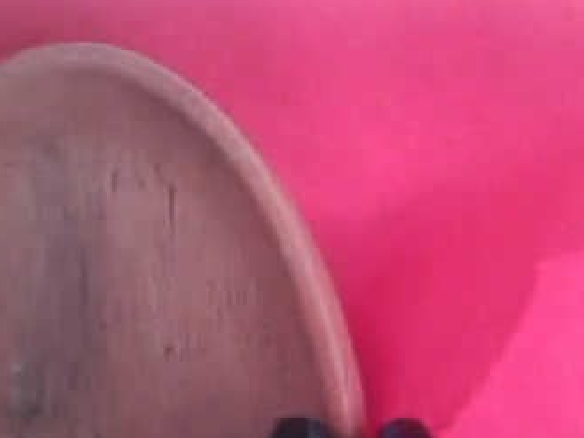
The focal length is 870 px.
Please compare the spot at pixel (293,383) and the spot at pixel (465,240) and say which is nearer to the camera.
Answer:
the spot at pixel (293,383)
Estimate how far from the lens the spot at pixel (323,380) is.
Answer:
roughly 12.0cm
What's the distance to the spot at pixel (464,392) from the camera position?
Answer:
roughly 15.9cm
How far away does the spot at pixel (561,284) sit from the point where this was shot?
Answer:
roughly 15.6cm
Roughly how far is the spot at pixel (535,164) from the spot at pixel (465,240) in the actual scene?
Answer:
roughly 1.9cm
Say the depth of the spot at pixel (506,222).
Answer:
roughly 16.1cm
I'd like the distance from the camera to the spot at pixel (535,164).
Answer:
roughly 15.9cm
